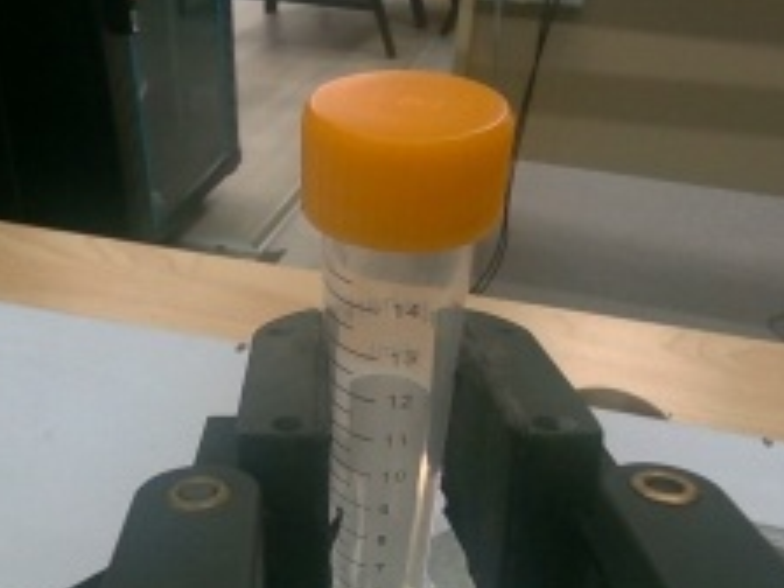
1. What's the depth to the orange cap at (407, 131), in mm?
63 millimetres
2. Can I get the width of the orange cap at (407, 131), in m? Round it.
0.02 metres
